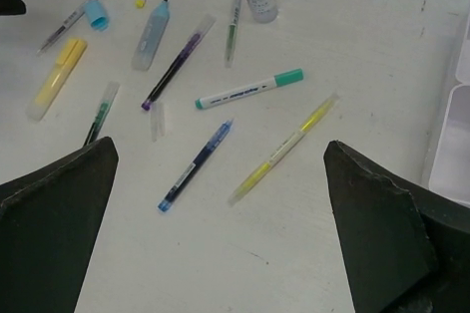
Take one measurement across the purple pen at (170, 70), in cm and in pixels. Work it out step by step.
True size ≈ 14.2 cm
Edge pixels: (143, 109), (211, 16)
Size in the image = √((211 - 143)² + (109 - 16)²) = 115 px
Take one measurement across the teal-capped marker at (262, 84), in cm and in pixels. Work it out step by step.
True size ≈ 12.3 cm
Edge pixels: (195, 105), (302, 73)
Size in the image = √((302 - 195)² + (105 - 73)²) = 112 px
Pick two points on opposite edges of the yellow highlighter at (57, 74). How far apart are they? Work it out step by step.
True size ≈ 11.9 cm
Edge pixels: (31, 117), (80, 39)
Size in the image = √((80 - 31)² + (117 - 39)²) = 92 px
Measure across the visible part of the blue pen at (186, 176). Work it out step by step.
True size ≈ 11.9 cm
Edge pixels: (160, 210), (231, 120)
Size in the image = √((231 - 160)² + (210 - 120)²) = 115 px
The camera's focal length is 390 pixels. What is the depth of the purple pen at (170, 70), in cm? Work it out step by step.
Distance = focal length × true size / size in the image = 390 × 14.2 / 115 = 48.2 cm
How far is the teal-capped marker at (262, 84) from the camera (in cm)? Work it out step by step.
Distance = focal length × true size / size in the image = 390 × 12.3 / 112 = 42.8 cm
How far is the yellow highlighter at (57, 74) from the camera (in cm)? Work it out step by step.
Distance = focal length × true size / size in the image = 390 × 11.9 / 92 = 50.4 cm
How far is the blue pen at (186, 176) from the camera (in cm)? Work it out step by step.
Distance = focal length × true size / size in the image = 390 × 11.9 / 115 = 40.4 cm
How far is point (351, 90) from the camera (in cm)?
40.6
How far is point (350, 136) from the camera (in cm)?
38.7
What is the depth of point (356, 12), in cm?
44.3
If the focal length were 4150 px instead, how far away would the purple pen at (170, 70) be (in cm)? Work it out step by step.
Distance = focal length × true size / size in the image = 4150 × 14.2 / 115 = 512.4 cm
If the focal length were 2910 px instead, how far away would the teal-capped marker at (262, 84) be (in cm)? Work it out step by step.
Distance = focal length × true size / size in the image = 2910 × 12.3 / 112 = 319.6 cm
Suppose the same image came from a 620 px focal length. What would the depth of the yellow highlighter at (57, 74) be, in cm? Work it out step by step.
Distance = focal length × true size / size in the image = 620 × 11.9 / 92 = 80.2 cm
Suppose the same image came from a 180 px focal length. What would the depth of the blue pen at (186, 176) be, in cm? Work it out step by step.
Distance = focal length × true size / size in the image = 180 × 11.9 / 115 = 18.6 cm
